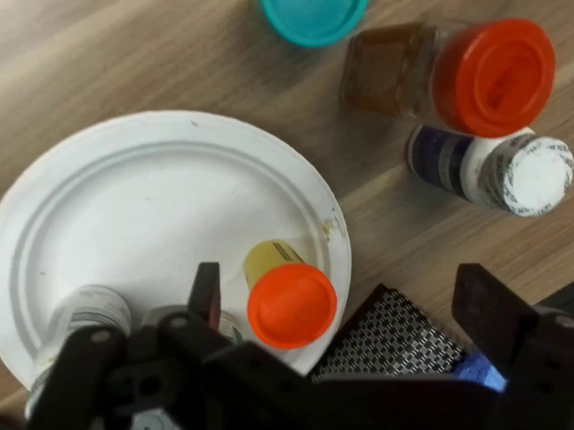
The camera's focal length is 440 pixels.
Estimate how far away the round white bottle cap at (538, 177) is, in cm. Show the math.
Physical span ≈ 4.2 cm
Endpoints: (490, 155), (566, 191)
Span in pixels = √((566 - 490)² + (191 - 155)²) = 84 px
Distance from the camera = focal length × physical span / span in pixels = 440 × 4.2 / 84 = 22.0 cm
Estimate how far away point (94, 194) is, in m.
0.250
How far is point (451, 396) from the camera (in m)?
0.091
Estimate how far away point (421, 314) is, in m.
0.271
